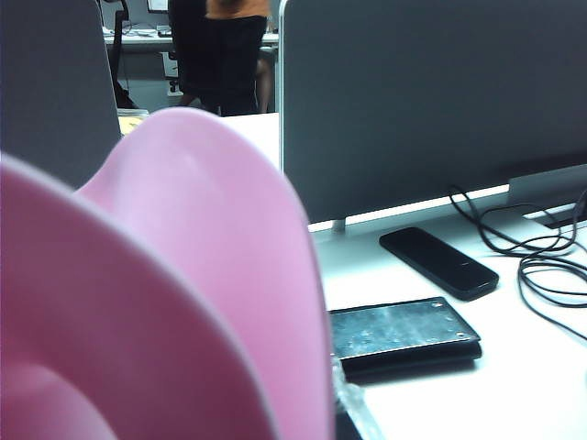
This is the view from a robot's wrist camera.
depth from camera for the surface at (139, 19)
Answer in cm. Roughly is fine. Around 331 centimeters.
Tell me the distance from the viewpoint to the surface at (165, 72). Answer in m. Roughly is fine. The camera is 3.57 meters from the surface at (165, 72).
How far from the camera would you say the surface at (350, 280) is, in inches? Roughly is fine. Estimated at 22 inches.
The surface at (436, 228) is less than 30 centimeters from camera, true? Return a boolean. false
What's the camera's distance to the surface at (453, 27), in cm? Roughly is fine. It's 59 centimeters away.
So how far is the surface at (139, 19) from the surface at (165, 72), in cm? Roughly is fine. Looks like 44 centimeters.
